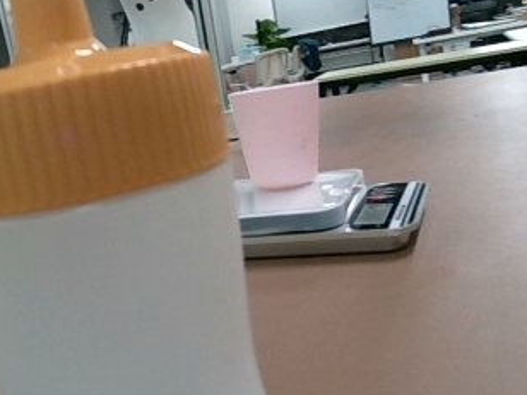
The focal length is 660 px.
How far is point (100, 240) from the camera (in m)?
0.08
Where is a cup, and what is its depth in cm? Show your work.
Pixel: (276, 117)
Endpoints: (242, 141), (317, 131)
Span in the image = sqrt((317 - 242)**2 + (141 - 131)**2) = 76 px
Actual span ~ 6.3 cm
Depth = focal length * actual span / span in the image = 660 * 6.3 / 76 = 54.7 cm
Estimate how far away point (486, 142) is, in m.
0.78
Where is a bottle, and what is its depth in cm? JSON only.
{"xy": [77, 173], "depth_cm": 7.8}
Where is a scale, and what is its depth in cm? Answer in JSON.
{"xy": [341, 214], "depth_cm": 48.7}
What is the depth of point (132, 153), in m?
0.08
